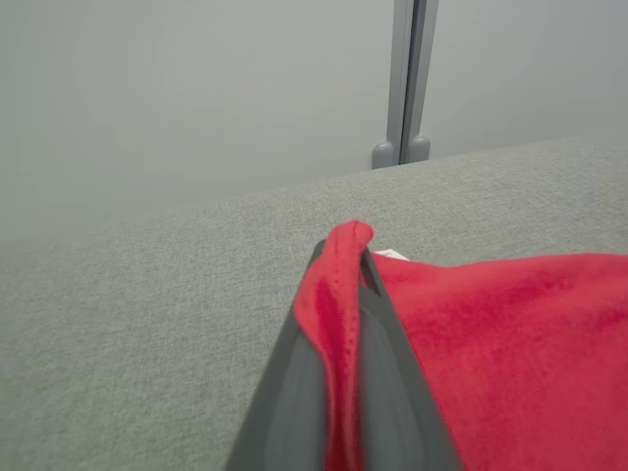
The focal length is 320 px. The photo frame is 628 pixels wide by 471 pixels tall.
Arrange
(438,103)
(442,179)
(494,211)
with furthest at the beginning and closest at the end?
(438,103)
(442,179)
(494,211)

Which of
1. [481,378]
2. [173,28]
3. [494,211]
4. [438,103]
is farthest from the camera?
[438,103]

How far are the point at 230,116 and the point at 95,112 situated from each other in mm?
176

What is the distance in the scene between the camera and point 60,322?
0.184 m

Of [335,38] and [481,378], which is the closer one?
[481,378]

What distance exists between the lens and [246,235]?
0.222 metres

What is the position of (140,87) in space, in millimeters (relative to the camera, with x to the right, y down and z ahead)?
(-228, -196, 438)

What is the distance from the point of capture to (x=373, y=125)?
1.715 ft

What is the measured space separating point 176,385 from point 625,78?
0.844 metres

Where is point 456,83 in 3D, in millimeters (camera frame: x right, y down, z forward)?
(235, -251, 494)

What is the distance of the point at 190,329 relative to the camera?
0.168 m

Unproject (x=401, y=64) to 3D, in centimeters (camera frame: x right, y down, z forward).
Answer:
(13.3, -26.0, 46.4)

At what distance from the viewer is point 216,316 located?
172 mm

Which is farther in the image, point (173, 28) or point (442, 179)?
point (173, 28)

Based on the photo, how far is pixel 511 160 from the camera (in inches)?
10.37

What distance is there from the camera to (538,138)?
59.0 centimetres

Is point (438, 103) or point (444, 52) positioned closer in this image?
point (444, 52)

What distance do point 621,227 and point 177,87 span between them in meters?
0.502

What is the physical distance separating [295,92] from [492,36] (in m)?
0.318

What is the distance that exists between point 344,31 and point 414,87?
0.147 metres

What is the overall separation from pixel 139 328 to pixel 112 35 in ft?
1.291

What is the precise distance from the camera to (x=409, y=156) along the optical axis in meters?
0.577

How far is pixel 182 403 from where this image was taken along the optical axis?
0.140 m
